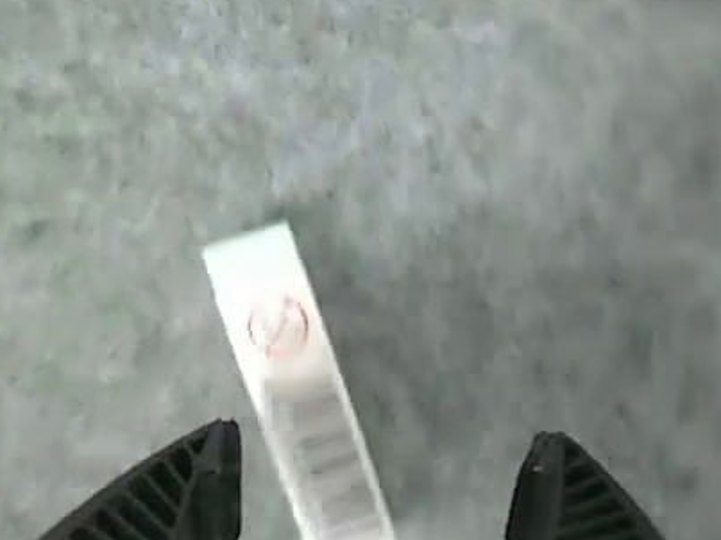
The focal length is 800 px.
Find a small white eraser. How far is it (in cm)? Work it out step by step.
Pixel: (301, 406)
Opposite edges: (259, 421), (346, 391)
Apparent span = √((346 - 259)² + (421 - 391)²) = 92 px
Actual span ≈ 1.5 cm
Distance from the camera = focal length · actual span / apparent span = 800 · 1.5 / 92 = 13.0 cm
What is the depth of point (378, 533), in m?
0.13
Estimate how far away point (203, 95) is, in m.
0.15
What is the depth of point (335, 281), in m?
0.15
